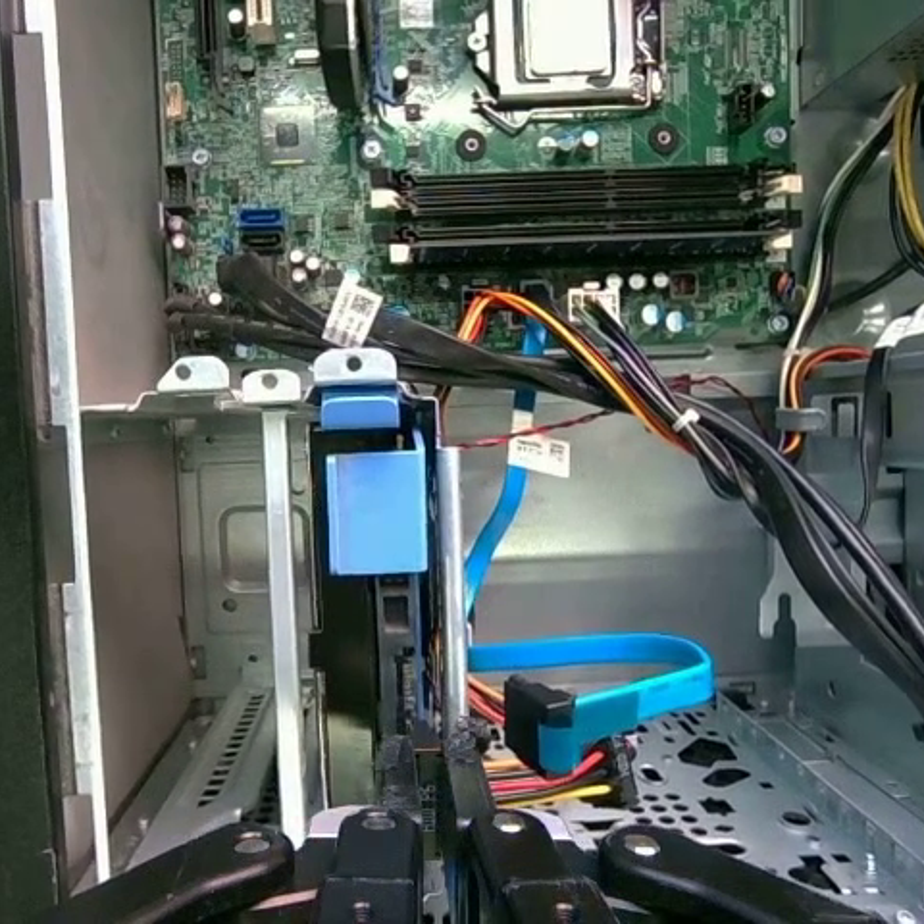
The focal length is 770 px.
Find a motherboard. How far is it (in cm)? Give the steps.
Pixel: (441, 149)
Edges: (166, 174), (795, 174)
Size in pixels = 795 - 166 = 629 px
Actual size ≈ 23.6 cm
Depth = focal length * actual size / size in pixels = 770 * 23.6 / 629 = 28.9 cm
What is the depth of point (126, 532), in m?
0.250
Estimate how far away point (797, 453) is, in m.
0.274
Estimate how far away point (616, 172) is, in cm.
28.9
